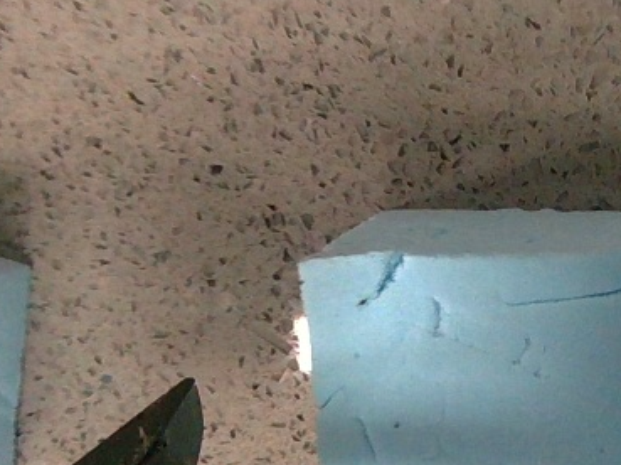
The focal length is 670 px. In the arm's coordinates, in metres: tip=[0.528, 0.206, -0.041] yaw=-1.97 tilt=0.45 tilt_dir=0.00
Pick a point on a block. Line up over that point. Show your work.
Block: pixel (529, 369)
Going straight down, the gripper lands at: (460, 397)
Offset right in the image ~ 0.010 m
Offset up in the image ~ 0.008 m
Image right, in the arm's axes = (cos(yaw), sin(yaw)) = (cos(-1.97), sin(-1.97)) = (-0.389, -0.921)
Image up, in the arm's axes = (-sin(yaw), cos(yaw)) = (0.921, -0.389)
Move = offset right * image right + offset up * image up = 0.010 * (-0.389, -0.921) + 0.008 * (0.921, -0.389) = (0.003, -0.012) m
Target = tip + move = (0.528, 0.206) + (0.003, -0.012) = (0.531, 0.194) m
Length of the move = sqrt(0.003**2 + (-0.012)**2) = 0.012 m
Lined up to begin with (within 0.02 m)? 0.012 < 0.02, so yes
